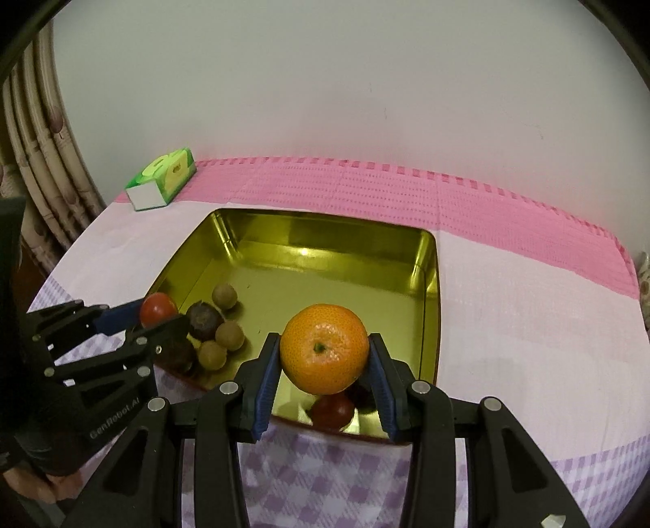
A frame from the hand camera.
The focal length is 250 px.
What does the large orange measure across? Tell me briefly. I'd put it at 38 mm.
From the camera's point of view, is the large orange or the dark fruit near (204, 316) farther away? Tell me briefly. The dark fruit lies farther out.
